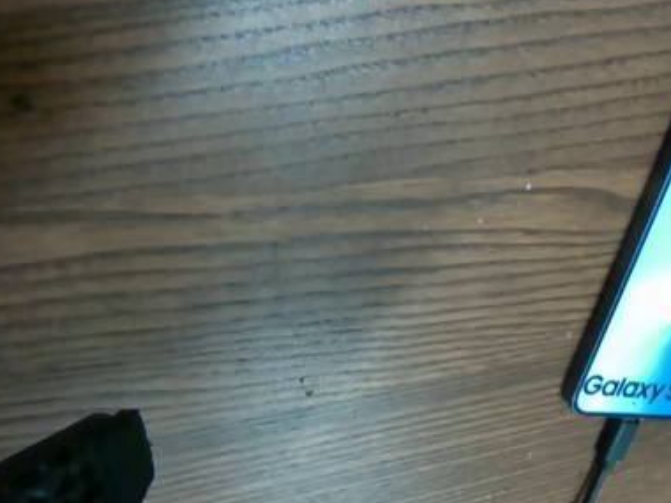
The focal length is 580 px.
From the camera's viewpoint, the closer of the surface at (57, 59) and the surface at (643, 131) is the surface at (57, 59).
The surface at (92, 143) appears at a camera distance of 14.5 centimetres.
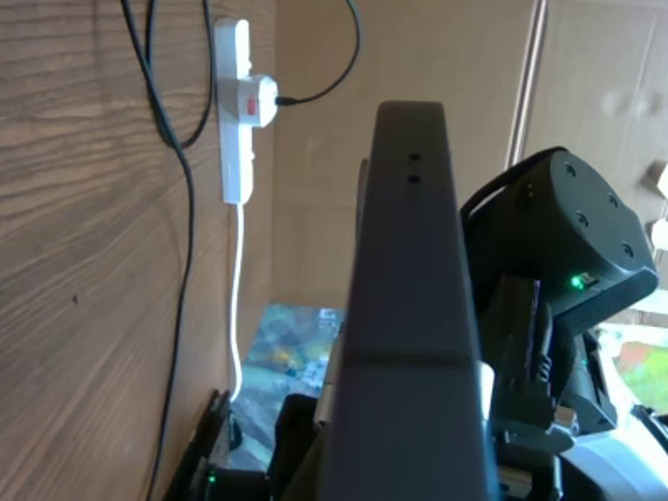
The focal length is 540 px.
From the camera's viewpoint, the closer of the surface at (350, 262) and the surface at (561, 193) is the surface at (561, 193).
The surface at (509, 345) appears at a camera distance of 14.1 centimetres.
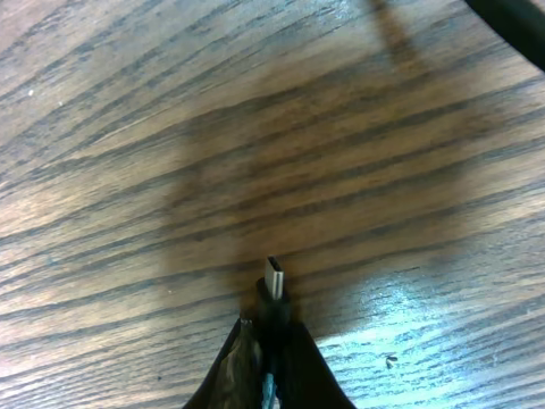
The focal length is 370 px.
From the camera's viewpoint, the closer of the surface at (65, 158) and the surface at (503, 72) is the surface at (503, 72).
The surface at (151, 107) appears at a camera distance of 8.7 centimetres.
